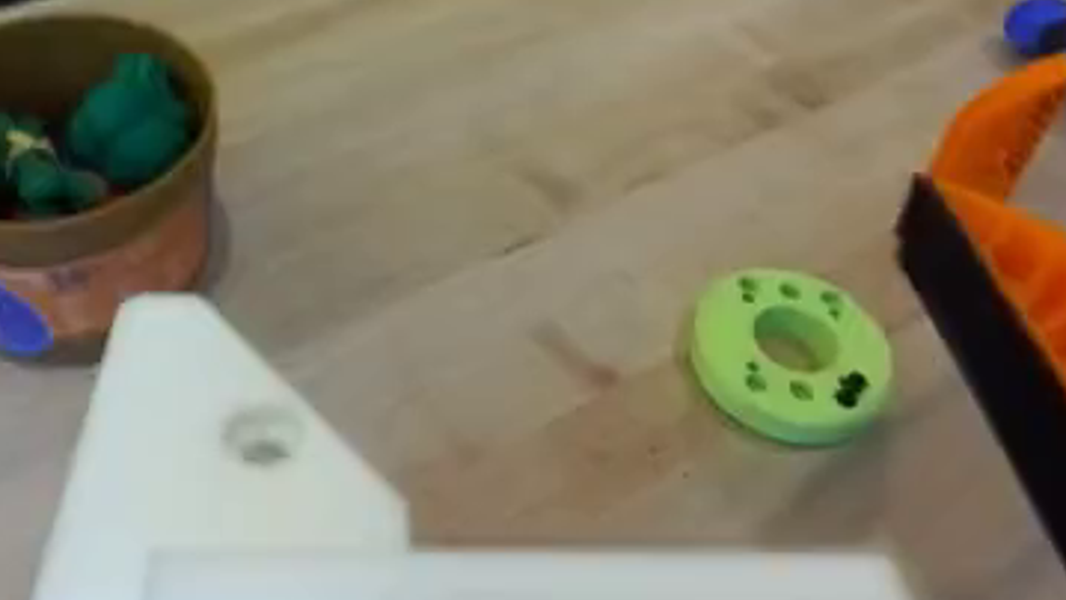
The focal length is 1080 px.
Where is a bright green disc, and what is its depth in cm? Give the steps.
Position in the image: (788, 351)
Edge pixels: (694, 338), (889, 377)
Apparent size = sqrt((889 - 694)^2 + (377 - 338)^2) = 199 px
True size: about 8.5 cm
Depth = focal length * true size / apparent size = 1080 * 8.5 / 199 = 46.1 cm
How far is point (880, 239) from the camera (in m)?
0.570
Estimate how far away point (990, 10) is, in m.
0.731
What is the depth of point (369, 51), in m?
0.658
